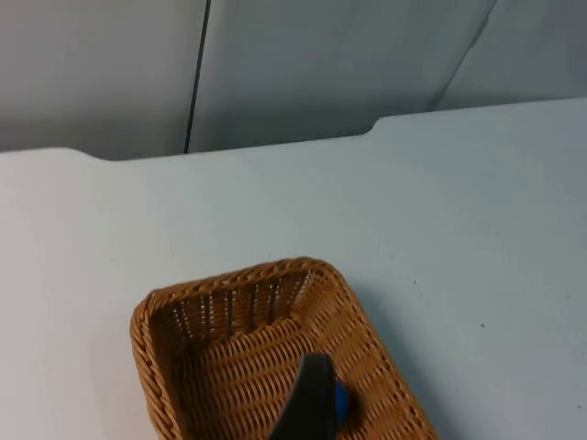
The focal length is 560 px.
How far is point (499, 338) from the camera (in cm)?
60.7
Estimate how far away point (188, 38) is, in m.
0.602
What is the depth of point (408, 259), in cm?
64.6
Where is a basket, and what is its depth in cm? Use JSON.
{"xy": [229, 279], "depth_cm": 48.2}
